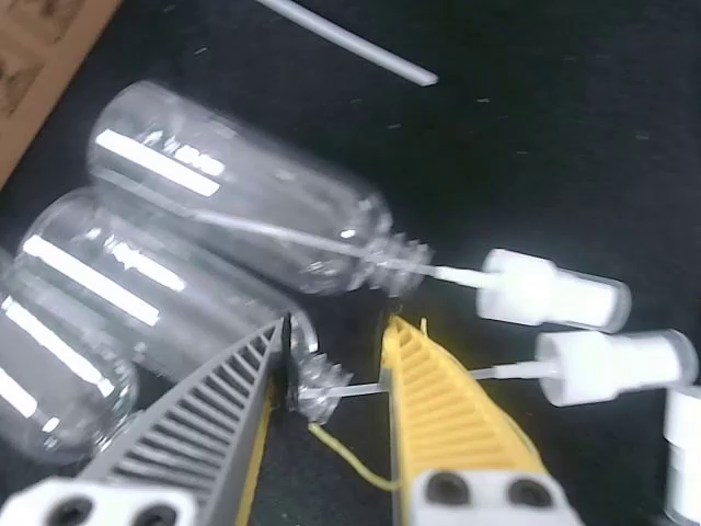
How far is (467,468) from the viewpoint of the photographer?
84mm

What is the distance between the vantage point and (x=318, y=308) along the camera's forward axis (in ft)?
0.614

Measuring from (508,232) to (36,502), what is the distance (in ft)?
0.510

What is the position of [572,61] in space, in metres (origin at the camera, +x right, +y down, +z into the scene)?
(0.084, -0.069, 0.179)

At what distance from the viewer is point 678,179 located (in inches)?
6.67

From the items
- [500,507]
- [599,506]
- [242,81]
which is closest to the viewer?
[500,507]

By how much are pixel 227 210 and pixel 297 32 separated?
0.264ft

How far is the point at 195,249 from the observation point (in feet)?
0.593

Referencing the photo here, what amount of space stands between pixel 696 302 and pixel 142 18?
237 mm

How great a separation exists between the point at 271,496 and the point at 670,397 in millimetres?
141

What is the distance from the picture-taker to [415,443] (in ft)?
0.301

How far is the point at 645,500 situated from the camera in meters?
0.163

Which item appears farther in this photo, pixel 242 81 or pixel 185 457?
pixel 242 81

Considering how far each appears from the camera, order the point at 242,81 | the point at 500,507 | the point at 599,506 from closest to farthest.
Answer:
the point at 500,507 < the point at 599,506 < the point at 242,81

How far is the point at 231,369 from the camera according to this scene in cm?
10.9

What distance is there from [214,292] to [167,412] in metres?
0.083

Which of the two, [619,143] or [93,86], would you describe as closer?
[619,143]

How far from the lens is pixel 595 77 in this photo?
17.7 cm

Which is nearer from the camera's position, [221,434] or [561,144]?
[221,434]

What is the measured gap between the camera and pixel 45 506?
0.068 metres

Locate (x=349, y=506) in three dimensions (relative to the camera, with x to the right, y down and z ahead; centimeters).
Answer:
(0.4, 9.0, 17.9)

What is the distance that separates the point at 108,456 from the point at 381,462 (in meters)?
0.118

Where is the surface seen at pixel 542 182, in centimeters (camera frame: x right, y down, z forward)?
(7.2, -2.6, 17.7)
